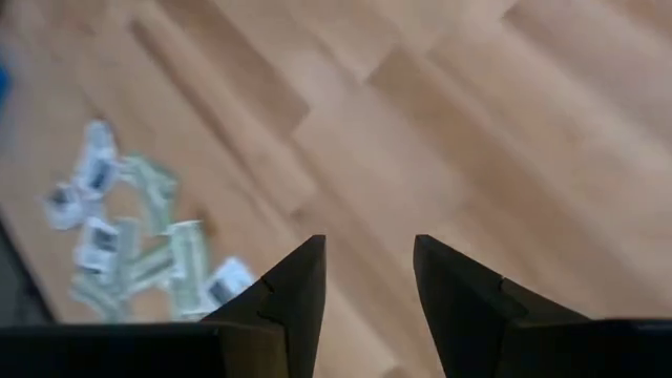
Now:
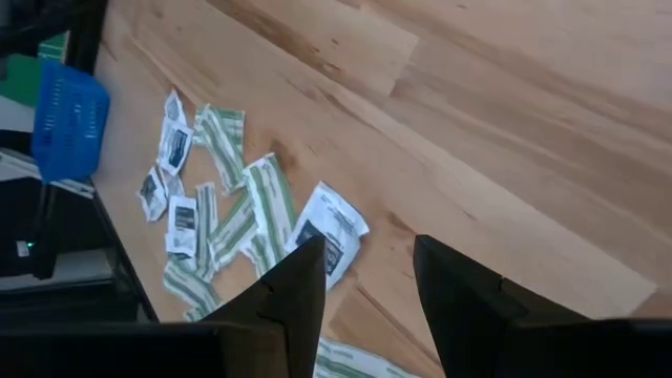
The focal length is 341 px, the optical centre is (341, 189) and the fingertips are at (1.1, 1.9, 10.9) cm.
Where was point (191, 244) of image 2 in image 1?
[106, 263]
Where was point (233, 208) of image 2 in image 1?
[155, 247]
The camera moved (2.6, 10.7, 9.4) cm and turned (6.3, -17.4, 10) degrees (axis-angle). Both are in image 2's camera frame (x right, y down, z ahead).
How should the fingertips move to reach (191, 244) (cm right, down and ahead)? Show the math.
In image 1: (106, 263)
Lens distortion: small
Without the rotation = (106, 263) rotated by (-6.3, 17.4, -10) degrees = (247, 318)
Parallax in y = 318 − 244 = 74 px
Pixels from centre = 318 − 189 = 129 px
Depth = (focal length × move down − pixels from centre × move ahead) / parallax = (341 × 10.7 − 129 × 9.4) / 74 = (3648.7 − 1212.6) / 74 = 2436.1 / 74 = 32.9 cm
Right of the camera = (x − centre x) × depth / focal length = (191 − 341) × 32.9 / 341 = -14.5 cm
Down from the camera = (y − centre y) × depth / focal length = (244 − 189) × 32.9 / 341 = 5.3 cm
From the fingertips = (right, down, depth) − fingertips = (-14.5, 5.3, 32.9) − (1.1, 1.9, 10.9) = (-15.6, 3.4, 22.0) cm
Would closing now pinch that exact spot? no
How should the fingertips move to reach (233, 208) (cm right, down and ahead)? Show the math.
In image 1: (155, 247)
Lens distortion: small
Without the rotation = (155, 247) rotated by (-6.3, 17.4, -10) degrees = (284, 299)
Parallax in y = 299 − 208 = 91 px
Pixels from centre = 299 − 189 = 110 px
Depth = (focal length × move down − pixels from centre × move ahead) / parallax = (341 × 10.7 − 110 × 9.4) / 91 = (3648.7 − 1034) / 91 = 2614.7 / 91 = 28.7 cm
Right of the camera = (x − centre x) × depth / focal length = (233 − 341) × 28.7 / 341 = -9.1 cm
Down from the camera = (y − centre y) × depth / focal length = (208 − 189) × 28.7 / 341 = 1.6 cm
From the fingertips = (right, down, depth) − fingertips = (-9.1, 1.6, 28.7) − (1.1, 1.9, 10.9) = (-10.2, -0.3, 17.8) cm
Would closing now pinch that exact spot? no
